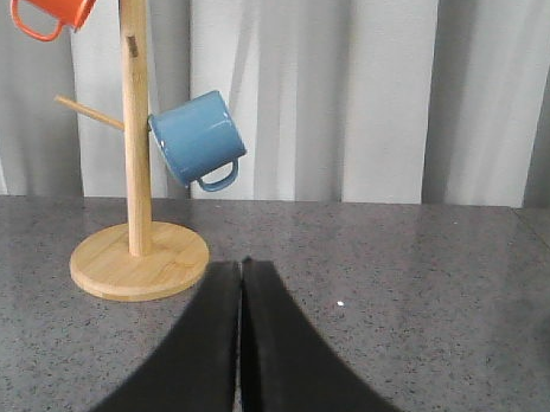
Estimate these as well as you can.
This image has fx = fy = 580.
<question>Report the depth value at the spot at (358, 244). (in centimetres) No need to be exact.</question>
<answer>62 centimetres.</answer>
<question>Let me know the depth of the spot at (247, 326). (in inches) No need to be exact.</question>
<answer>4 inches.</answer>
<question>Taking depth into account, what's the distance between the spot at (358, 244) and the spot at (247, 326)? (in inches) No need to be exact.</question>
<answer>21 inches.</answer>
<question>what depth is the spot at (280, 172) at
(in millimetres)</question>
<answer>705 millimetres.</answer>
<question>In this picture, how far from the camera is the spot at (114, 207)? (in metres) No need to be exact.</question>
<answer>0.67 metres.</answer>
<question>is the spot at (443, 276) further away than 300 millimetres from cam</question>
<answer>Yep.</answer>
